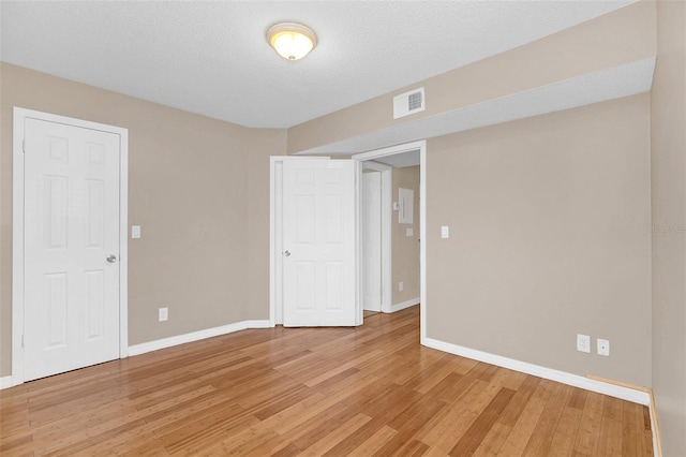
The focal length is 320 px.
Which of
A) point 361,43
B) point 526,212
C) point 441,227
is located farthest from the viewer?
point 441,227

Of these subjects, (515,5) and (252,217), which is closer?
(515,5)

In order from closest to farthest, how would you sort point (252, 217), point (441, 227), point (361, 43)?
point (361, 43)
point (441, 227)
point (252, 217)

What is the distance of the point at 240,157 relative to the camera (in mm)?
4031

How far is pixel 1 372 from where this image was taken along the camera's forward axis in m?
2.48

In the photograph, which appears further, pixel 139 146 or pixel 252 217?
pixel 252 217

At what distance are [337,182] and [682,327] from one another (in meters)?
3.36

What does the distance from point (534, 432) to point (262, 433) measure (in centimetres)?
162

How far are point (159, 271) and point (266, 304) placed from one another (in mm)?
1297

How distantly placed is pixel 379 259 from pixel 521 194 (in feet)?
8.02

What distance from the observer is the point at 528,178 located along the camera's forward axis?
2.75m

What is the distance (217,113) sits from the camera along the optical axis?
3609 millimetres

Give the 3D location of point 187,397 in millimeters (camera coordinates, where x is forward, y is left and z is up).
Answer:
(2350, 1130, -1223)

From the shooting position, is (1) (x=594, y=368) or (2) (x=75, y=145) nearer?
(1) (x=594, y=368)

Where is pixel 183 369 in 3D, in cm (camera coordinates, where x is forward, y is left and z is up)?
(284, 139, -123)

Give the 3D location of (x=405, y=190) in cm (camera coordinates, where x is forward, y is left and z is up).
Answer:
(521, -101, 61)

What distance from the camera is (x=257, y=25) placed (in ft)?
6.72

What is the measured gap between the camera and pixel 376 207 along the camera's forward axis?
4984 millimetres

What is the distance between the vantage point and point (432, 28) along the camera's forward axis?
2.09 meters

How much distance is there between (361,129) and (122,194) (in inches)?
94.5

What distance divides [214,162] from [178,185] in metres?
0.51

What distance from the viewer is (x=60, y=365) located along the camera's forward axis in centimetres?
275

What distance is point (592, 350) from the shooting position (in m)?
2.42
